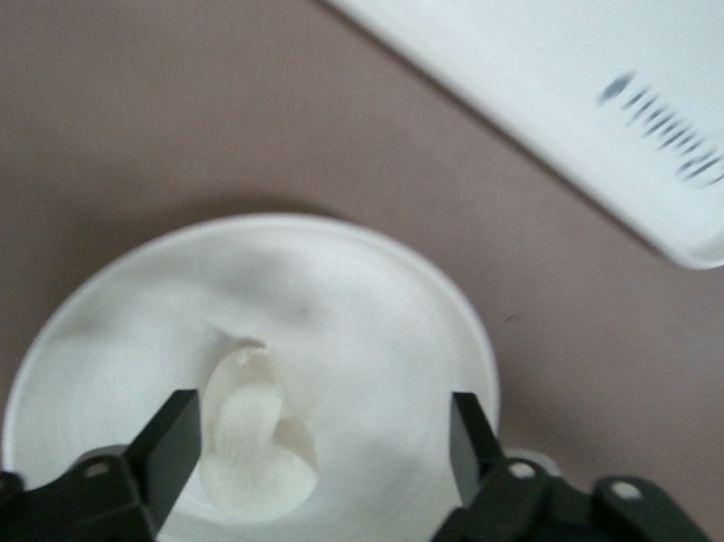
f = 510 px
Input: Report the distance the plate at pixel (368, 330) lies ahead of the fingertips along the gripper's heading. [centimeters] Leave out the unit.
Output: 5
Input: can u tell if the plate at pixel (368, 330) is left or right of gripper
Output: right
